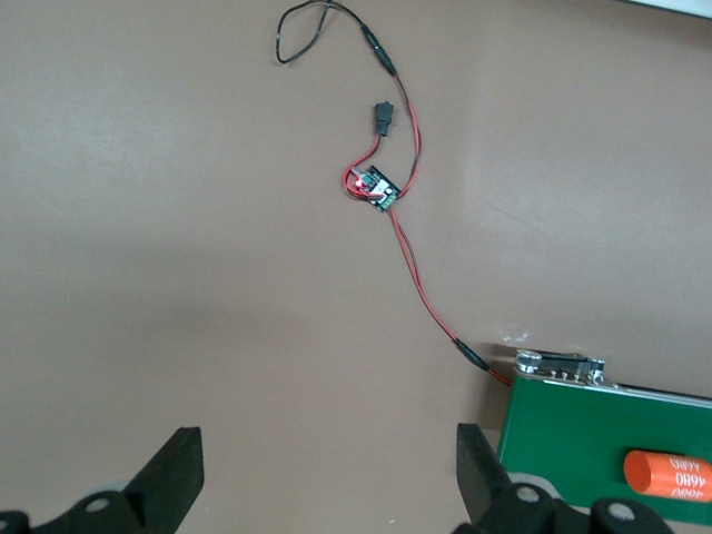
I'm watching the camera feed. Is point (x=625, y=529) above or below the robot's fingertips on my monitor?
In the camera image, point (x=625, y=529) is below the robot's fingertips.

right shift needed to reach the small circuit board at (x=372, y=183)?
yes

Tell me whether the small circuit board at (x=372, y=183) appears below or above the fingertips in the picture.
The small circuit board at (x=372, y=183) appears above the fingertips in the picture.

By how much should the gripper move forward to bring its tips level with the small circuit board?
About 14.8 in, forward only.

